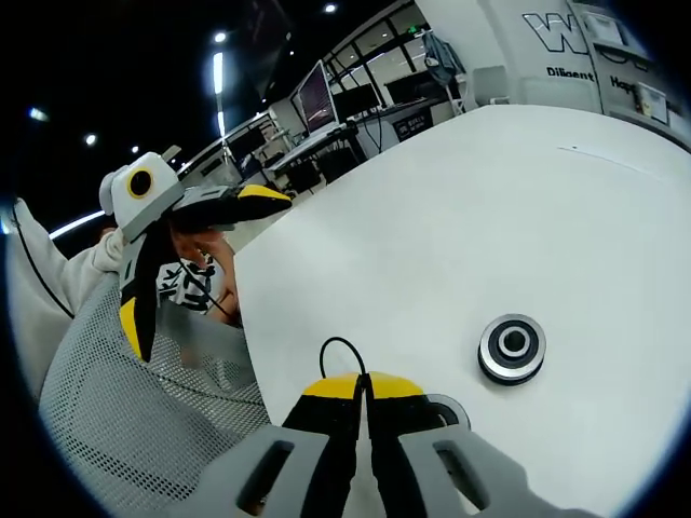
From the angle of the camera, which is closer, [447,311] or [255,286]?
[447,311]

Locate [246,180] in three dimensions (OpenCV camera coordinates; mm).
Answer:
(-1832, -1419, 3344)

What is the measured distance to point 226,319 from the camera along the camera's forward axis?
0.568 m

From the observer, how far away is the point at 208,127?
3589 mm

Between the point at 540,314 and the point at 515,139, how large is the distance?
1.371ft

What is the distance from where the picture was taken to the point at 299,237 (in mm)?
372

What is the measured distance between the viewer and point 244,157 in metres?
3.111

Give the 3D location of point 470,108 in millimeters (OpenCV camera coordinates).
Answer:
(1181, -1623, 1735)

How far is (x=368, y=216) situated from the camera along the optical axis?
0.322 meters

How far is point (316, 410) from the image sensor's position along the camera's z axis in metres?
0.068

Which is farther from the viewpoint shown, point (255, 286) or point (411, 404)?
point (255, 286)

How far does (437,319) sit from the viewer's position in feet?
0.509

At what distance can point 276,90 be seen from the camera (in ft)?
12.522

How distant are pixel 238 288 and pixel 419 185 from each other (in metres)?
0.336

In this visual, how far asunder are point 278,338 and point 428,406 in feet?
0.591

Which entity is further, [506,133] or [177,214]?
[506,133]

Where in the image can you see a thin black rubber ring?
(321,356)

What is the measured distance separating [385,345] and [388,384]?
0.067m

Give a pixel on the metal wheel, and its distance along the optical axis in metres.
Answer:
[512, 348], 0.098 metres
